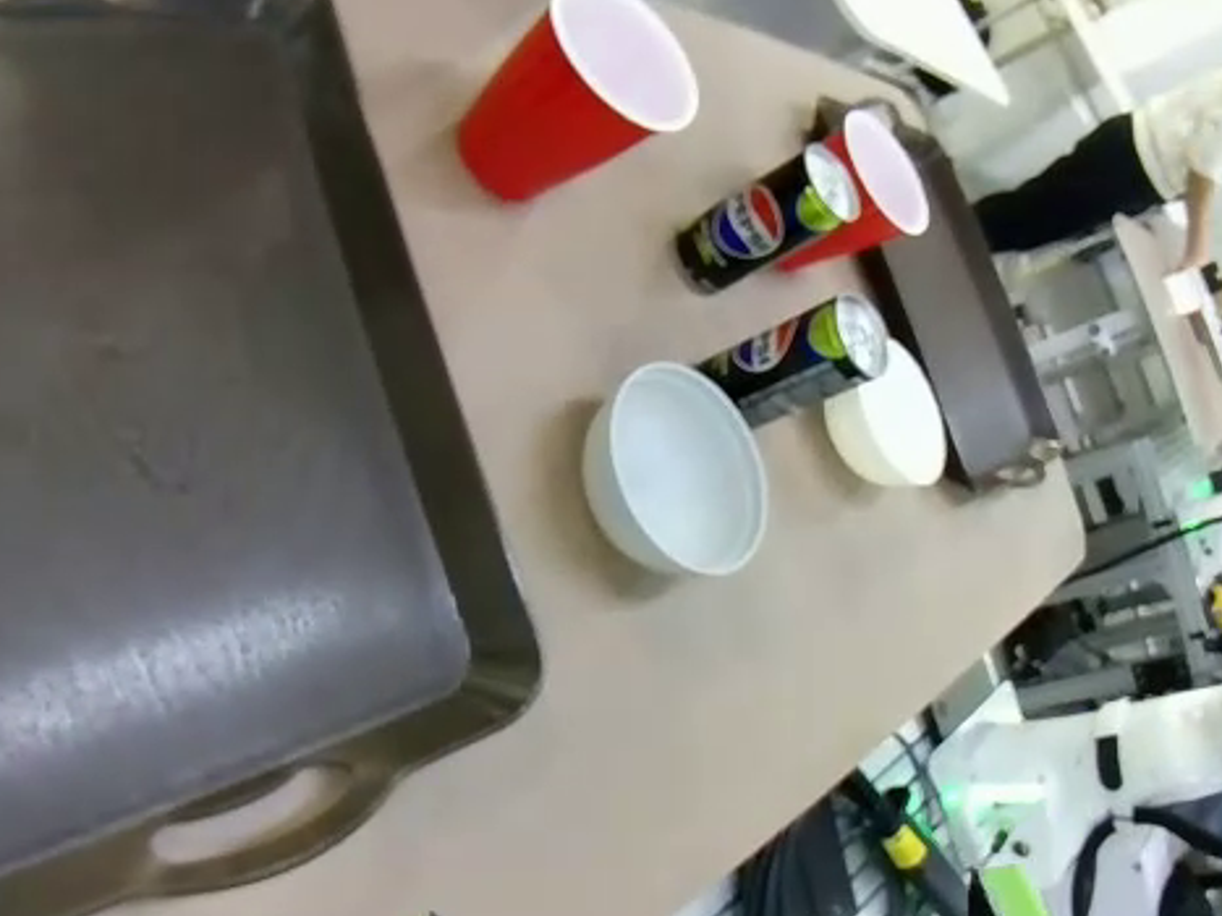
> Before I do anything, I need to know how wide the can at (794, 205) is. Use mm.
Approx. 50 mm.
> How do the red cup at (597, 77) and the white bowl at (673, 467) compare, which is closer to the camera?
The red cup.
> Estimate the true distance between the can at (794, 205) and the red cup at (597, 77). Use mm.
Approx. 155 mm.
